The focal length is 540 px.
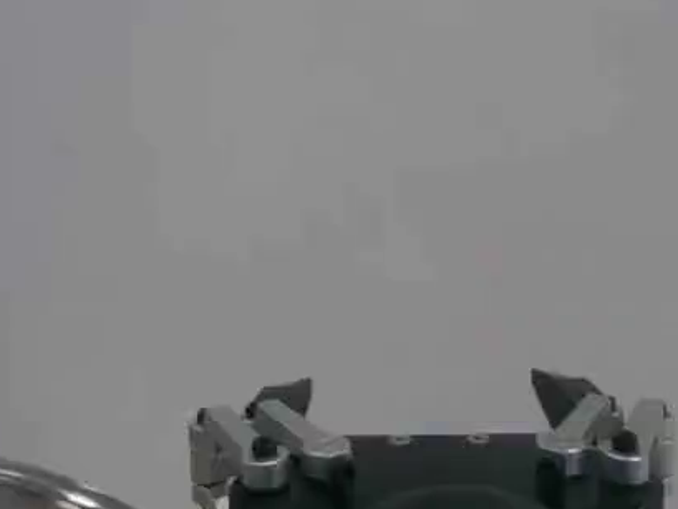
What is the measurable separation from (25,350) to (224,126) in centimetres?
39.9

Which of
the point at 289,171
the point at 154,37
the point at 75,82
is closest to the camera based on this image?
the point at 289,171

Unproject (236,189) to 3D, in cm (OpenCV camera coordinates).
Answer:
(-11.3, -7.2, 62.2)

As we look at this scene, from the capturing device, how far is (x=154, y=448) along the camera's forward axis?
24.60 inches

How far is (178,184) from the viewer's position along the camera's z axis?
2.209 ft

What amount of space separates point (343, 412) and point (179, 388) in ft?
0.709

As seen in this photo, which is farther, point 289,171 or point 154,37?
point 154,37

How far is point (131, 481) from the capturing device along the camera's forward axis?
626mm

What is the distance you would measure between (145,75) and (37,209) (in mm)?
263

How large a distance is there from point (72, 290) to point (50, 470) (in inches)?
8.59

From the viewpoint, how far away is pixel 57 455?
680mm

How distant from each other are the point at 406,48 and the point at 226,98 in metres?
0.228

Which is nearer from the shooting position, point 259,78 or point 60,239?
point 259,78

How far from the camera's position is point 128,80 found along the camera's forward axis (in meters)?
0.736

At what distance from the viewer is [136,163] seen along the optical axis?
748mm

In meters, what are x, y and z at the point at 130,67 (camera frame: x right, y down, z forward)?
(-0.266, -0.240, 0.725)

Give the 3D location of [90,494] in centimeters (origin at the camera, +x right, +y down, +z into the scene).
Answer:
(-17.3, 16.9, 39.7)

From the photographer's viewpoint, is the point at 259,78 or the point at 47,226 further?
the point at 47,226

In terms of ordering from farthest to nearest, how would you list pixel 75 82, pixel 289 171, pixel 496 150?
pixel 75 82 > pixel 289 171 > pixel 496 150

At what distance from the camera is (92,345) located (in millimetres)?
703

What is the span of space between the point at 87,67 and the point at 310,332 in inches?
22.15

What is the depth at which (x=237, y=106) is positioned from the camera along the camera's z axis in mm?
647

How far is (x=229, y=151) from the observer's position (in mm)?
640
